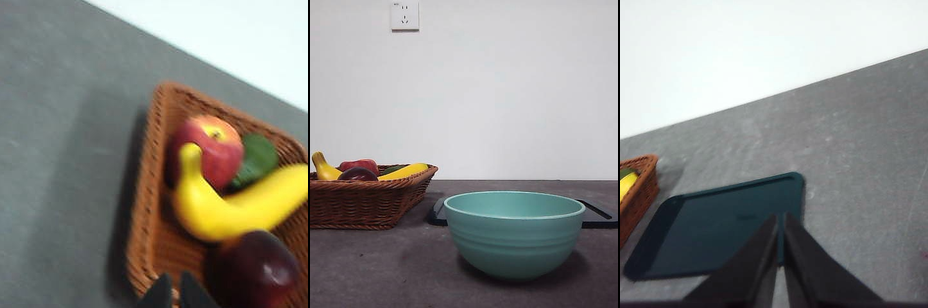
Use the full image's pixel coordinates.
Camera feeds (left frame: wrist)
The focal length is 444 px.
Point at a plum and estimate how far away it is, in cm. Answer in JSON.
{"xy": [252, 271], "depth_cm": 31.7}
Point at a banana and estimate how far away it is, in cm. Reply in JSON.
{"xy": [239, 208], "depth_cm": 37.7}
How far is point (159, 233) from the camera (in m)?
0.370
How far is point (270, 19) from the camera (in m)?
0.693
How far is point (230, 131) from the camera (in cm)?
41.5
